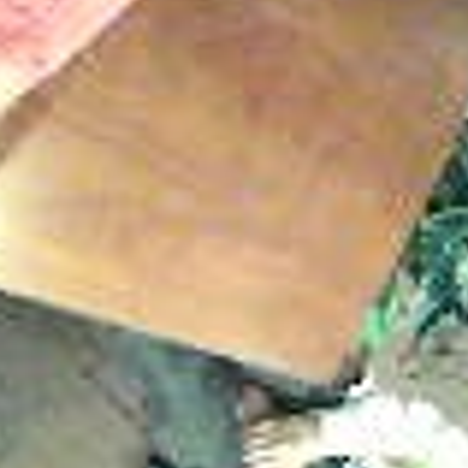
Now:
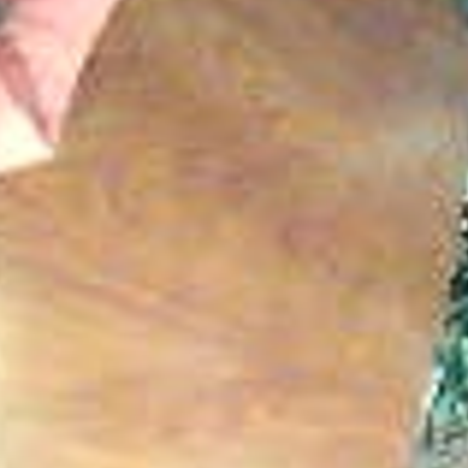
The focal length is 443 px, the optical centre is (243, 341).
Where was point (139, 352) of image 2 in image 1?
[106, 173]
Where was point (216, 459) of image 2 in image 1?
[164, 278]
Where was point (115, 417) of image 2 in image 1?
[80, 223]
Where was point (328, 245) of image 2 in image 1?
[302, 115]
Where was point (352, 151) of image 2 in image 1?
[343, 34]
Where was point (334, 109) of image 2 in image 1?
out of view
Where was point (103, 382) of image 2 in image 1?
[74, 192]
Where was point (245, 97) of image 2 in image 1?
out of view
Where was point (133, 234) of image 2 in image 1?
[114, 76]
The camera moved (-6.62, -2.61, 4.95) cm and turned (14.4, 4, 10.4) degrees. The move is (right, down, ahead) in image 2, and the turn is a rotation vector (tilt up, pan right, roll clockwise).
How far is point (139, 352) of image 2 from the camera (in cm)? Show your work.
In image 1: (106, 173)
Lens distortion: too large to triangulate
Depth ≈ 23.8 cm
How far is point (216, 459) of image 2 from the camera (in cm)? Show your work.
In image 1: (164, 278)
Lens distortion: small
Without the rotation = (164, 278) rotated by (-14.4, -4, -10.4) degrees = (132, 408)
Shift in x = 132 - 216 = -84 px
Pixels from centre = 132 - 243 = -111 px
Depth = (focal length × move right - pixels from centre × move ahead) / shift = (443 × (-6.62) - (-111) × 4.95) / (-84) = (-2932.66 - (-549.45)) / (-84) = -2383.21 / (-84) = 28.4 cm
